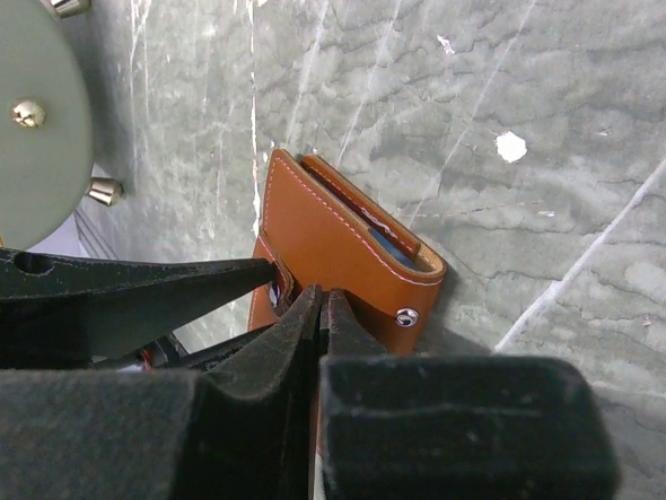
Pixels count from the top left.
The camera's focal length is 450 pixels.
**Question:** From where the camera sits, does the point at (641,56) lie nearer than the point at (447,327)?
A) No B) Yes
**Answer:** B

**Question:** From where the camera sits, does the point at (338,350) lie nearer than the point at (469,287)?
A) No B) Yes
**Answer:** B

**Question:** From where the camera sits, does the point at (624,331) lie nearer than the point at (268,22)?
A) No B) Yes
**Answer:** B

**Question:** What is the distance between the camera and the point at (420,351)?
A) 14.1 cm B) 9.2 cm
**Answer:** A

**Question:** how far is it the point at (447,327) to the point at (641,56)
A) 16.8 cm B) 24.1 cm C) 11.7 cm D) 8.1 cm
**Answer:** D

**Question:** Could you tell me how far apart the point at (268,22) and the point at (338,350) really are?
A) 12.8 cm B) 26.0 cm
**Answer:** A

